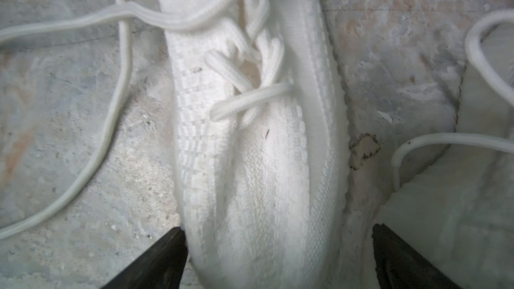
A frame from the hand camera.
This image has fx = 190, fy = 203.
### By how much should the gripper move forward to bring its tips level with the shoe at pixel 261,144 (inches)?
0.4 in

